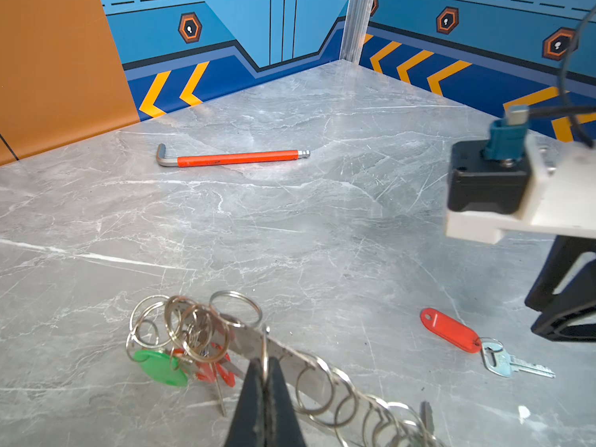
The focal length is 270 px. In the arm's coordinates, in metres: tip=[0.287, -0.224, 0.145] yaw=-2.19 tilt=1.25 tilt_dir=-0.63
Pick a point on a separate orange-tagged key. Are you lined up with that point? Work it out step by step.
Separate orange-tagged key: at (460, 335)
Where the gripper would land, going straight down: (259, 440)
Offset right in the image ≈ 0.177 m
Offset up in the image ≈ 0.066 m
Image right, in the arm's axes = (cos(yaw), sin(yaw)) = (cos(-2.19), sin(-2.19)) = (-0.580, -0.814)
Image up, in the arm's axes = (-sin(yaw), cos(yaw)) = (0.814, -0.580)
Move = offset right × image right + offset up × image up = 0.177 × (-0.580, -0.814) + 0.066 × (0.814, -0.580) = (-0.049, -0.182) m
Goal = tip + move = (0.287, -0.224) + (-0.049, -0.182) = (0.238, -0.406) m
Length of the move = √((-0.049)² + (-0.182)²) = 0.188 m
Lined up (within 0.02 m)? 0.188 ≥ 0.02, so no
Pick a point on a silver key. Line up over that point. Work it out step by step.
Silver key: at (494, 353)
Where the gripper would land, going straight down: (259, 440)
Offset right in the image ≈ 0.201 m
Offset up in the image ≈ 0.052 m
Image right, in the arm's axes = (cos(yaw), sin(yaw)) = (cos(-2.19), sin(-2.19)) = (-0.580, -0.814)
Image up, in the arm's axes = (-sin(yaw), cos(yaw)) = (0.814, -0.580)
Move = offset right × image right + offset up × image up = 0.201 × (-0.580, -0.814) + 0.052 × (0.814, -0.580) = (-0.074, -0.194) m
Goal = tip + move = (0.287, -0.224) + (-0.074, -0.194) = (0.213, -0.418) m
Length of the move = √((-0.074)² + (-0.194)²) = 0.208 m
Lined up before the move (within 0.02 m)? 0.208 ≥ 0.02, so no
